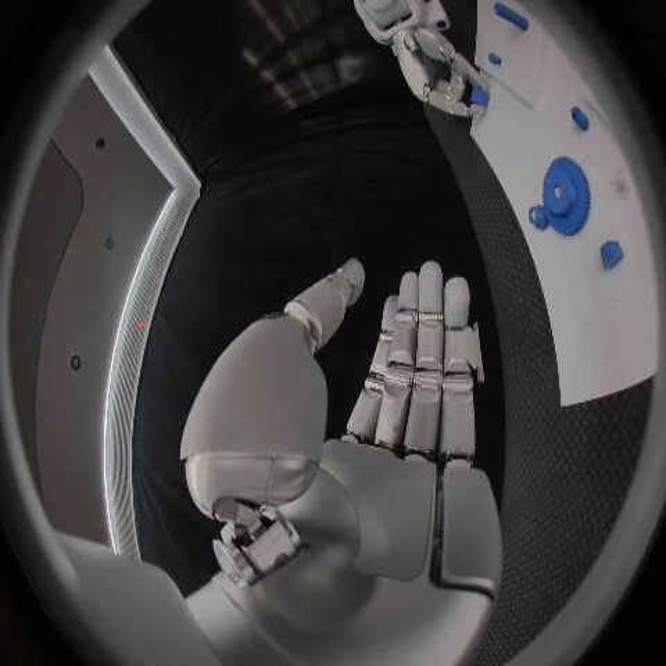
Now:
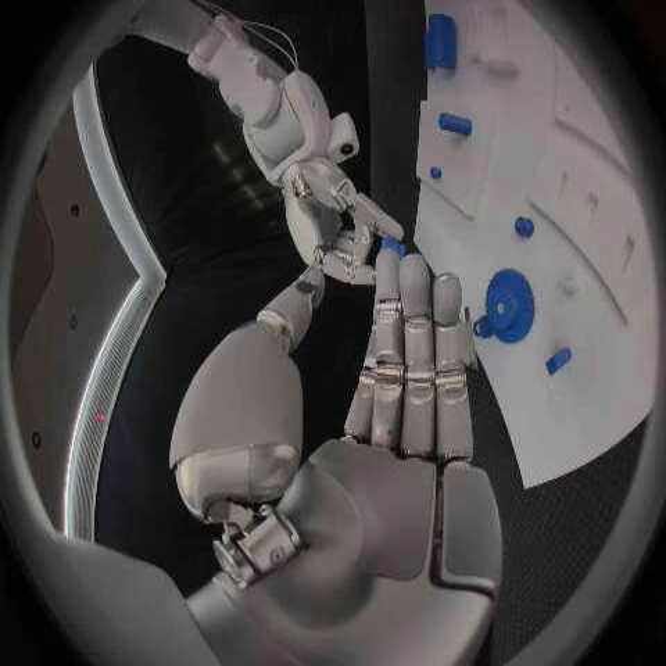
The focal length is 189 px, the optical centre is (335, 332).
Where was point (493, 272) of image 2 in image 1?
[551, 159]
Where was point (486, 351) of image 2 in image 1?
[541, 244]
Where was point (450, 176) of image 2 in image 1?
[509, 64]
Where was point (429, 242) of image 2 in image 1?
[484, 132]
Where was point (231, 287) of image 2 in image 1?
[267, 189]
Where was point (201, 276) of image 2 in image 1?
[236, 183]
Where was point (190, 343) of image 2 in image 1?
[227, 245]
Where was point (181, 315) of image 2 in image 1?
[216, 222]
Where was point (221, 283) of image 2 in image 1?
[257, 186]
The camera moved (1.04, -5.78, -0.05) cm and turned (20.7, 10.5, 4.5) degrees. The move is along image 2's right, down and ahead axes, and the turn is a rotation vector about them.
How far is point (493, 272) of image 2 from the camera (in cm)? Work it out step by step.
Same point in image 1: (551, 159)
Lens distortion: too large to triangulate
Depth by eye ≈ 16.8 cm
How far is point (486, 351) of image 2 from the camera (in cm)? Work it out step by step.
Same point in image 1: (541, 244)
Lens distortion: too large to triangulate
Depth by eye ≈ 19.6 cm
